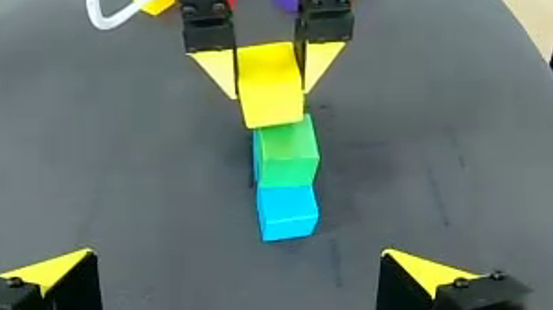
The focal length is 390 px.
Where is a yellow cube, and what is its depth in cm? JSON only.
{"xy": [270, 96], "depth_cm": 19.4}
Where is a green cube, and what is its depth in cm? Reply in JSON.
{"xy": [283, 151], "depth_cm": 20.2}
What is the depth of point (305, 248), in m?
0.226
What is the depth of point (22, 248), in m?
0.216
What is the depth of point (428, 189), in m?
0.251
